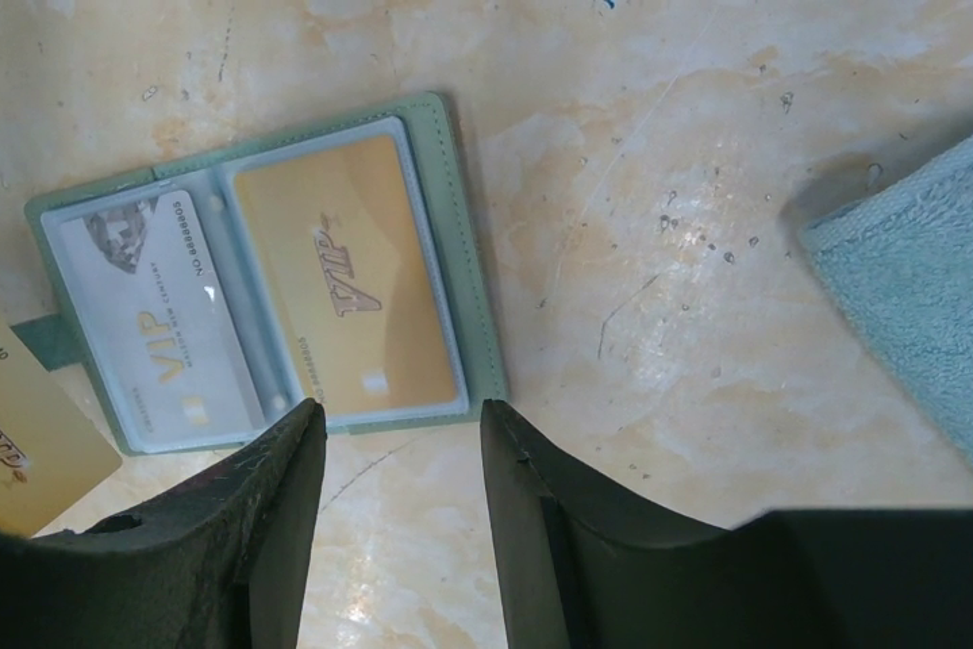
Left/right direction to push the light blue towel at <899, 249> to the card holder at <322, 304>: left.
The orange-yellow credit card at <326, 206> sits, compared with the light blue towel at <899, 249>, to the left in the photo.
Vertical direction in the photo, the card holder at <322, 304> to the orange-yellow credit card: up.
